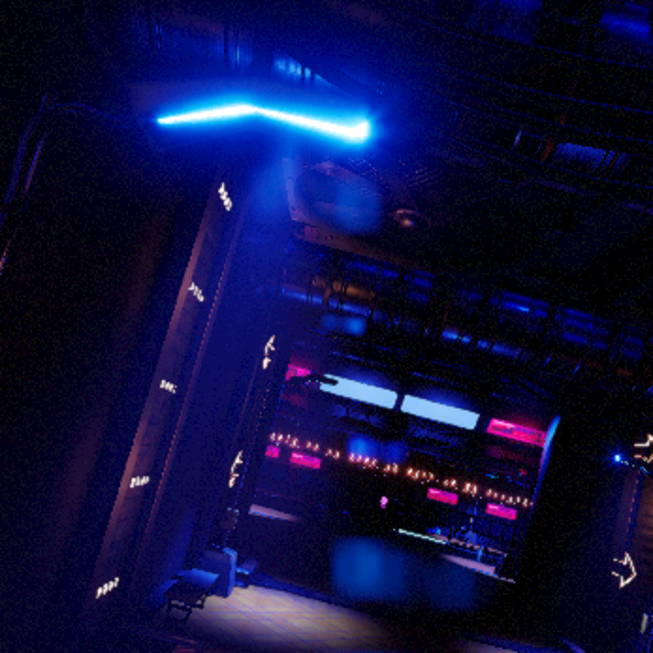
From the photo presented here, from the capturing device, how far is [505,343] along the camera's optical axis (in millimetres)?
13646

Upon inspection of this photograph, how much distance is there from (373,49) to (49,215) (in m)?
3.37

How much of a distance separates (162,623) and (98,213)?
29.1 ft

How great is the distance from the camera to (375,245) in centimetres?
1238

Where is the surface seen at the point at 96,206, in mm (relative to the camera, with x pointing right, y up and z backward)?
(-2500, 1288, -6885)

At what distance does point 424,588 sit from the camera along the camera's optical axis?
22.8 metres

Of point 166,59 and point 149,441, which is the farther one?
point 149,441

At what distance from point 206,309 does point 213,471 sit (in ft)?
23.7

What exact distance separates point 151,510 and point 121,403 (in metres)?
2.72

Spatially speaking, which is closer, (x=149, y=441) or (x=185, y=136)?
(x=185, y=136)

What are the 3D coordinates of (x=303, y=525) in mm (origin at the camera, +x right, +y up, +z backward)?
(-1209, -10997, -32261)

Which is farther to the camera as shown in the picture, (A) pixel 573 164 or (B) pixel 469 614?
(B) pixel 469 614

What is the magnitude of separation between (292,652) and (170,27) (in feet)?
37.5

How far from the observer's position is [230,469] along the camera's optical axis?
744 inches

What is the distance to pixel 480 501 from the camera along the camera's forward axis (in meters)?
48.4

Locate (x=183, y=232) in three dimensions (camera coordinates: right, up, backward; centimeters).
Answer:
(-211, 136, -925)

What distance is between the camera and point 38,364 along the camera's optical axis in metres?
6.40

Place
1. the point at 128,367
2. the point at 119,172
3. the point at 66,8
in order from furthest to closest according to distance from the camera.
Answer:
the point at 128,367 → the point at 119,172 → the point at 66,8

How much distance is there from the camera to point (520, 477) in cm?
3549

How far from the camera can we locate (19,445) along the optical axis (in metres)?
6.39

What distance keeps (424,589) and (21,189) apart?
22.5 m

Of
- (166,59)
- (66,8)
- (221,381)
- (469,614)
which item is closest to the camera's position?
(66,8)

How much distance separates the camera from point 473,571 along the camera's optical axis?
102ft
